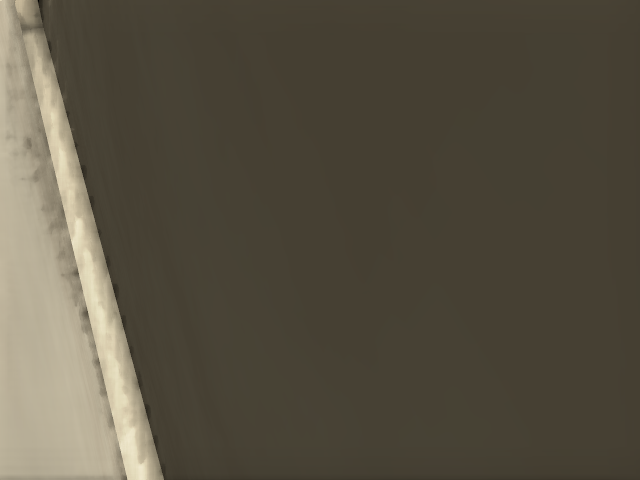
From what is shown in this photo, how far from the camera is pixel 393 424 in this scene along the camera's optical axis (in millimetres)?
144

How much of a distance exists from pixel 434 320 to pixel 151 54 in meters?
0.277

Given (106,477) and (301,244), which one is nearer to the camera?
(301,244)

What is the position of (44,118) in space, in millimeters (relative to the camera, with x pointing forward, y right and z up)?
(1945, -968, 427)

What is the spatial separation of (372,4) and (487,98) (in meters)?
0.038

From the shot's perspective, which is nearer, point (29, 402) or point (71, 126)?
point (29, 402)

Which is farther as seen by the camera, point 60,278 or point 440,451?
point 60,278

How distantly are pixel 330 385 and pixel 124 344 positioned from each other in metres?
1.482

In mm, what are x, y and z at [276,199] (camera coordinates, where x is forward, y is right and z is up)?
(187, -15, 14)

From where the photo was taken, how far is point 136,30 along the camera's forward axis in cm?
35.6

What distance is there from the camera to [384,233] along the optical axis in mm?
127

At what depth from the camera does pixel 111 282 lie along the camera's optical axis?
162.9cm

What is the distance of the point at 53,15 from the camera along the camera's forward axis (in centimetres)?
127.6

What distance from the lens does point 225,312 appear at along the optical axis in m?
0.300

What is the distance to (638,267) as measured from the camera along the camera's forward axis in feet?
0.232

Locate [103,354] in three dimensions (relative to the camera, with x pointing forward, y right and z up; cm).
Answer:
(150.8, -58.9, -31.2)

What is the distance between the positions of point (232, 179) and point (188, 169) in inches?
3.31

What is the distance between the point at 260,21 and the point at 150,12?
16.9cm

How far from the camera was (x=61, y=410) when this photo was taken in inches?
7.15

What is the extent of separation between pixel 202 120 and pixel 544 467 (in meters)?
0.207

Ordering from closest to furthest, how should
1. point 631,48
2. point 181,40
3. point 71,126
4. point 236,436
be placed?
point 631,48, point 181,40, point 236,436, point 71,126

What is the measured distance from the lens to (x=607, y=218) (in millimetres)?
73

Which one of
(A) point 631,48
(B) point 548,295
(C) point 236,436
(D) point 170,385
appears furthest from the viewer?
(D) point 170,385
